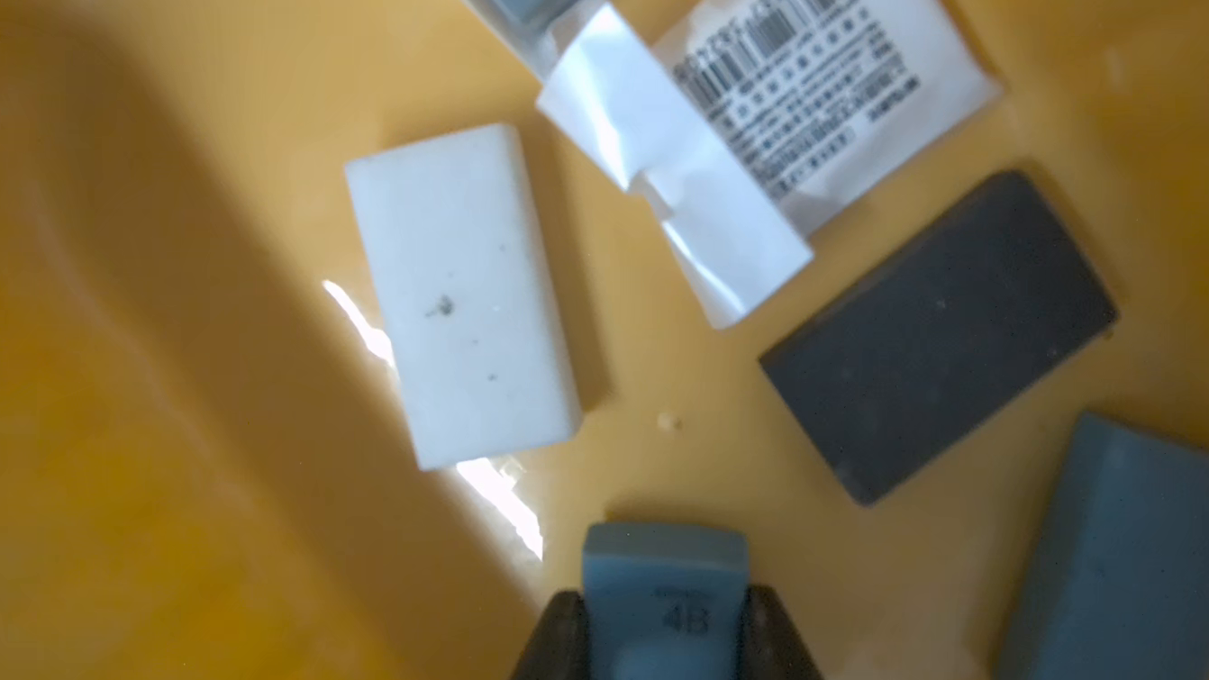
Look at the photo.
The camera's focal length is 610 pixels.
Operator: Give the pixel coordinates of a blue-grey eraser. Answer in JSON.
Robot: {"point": [663, 563]}
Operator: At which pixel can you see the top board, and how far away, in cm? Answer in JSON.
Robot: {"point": null, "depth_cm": null}
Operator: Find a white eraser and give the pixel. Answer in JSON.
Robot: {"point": [465, 296]}
